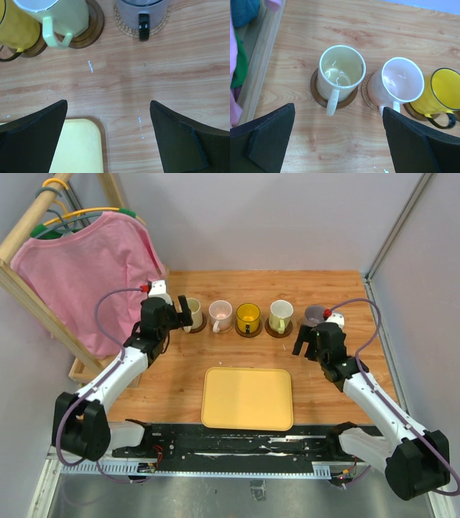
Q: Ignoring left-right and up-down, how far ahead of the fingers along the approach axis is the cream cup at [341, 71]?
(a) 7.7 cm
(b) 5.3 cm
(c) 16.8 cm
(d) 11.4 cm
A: c
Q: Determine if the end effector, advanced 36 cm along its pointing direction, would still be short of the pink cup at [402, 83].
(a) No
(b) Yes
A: a
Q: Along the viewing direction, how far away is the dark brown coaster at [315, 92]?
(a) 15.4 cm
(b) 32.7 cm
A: b
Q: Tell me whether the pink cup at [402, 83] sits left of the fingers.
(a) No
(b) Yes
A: a
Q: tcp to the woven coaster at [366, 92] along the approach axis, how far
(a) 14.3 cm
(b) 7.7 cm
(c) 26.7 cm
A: a
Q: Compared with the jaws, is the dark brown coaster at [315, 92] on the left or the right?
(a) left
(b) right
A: a
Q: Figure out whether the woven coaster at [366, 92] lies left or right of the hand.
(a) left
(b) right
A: b
